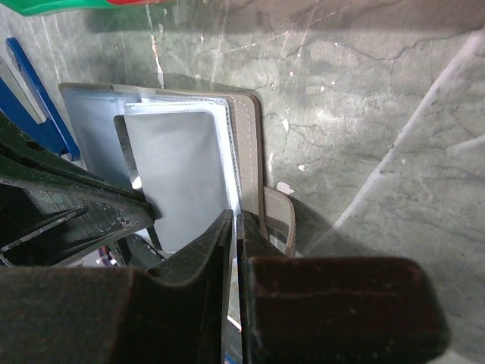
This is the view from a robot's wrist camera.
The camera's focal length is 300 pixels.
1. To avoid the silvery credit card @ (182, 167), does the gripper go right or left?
right
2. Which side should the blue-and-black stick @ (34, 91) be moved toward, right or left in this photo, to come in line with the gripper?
right
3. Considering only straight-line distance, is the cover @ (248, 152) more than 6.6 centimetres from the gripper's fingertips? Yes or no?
no
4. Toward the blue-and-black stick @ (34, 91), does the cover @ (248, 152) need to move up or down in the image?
up
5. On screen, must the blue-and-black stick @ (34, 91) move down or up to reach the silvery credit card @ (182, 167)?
down
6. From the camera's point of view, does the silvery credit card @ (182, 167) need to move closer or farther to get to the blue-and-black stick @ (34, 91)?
farther
